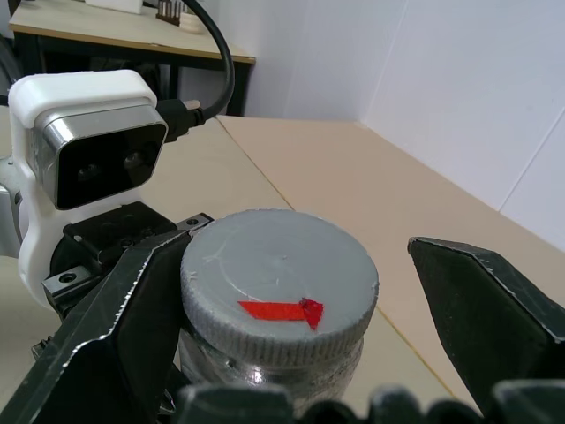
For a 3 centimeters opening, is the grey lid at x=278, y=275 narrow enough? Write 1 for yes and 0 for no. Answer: 0
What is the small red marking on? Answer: The red marking is on top of the grey lid.
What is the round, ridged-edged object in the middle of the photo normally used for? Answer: Closing a container
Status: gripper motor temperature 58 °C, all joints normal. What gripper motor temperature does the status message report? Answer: The status message reports a gripper motor temperature of 58 °C.
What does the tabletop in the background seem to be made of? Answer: The tabletop seems to be made of wood or a wood-like board.
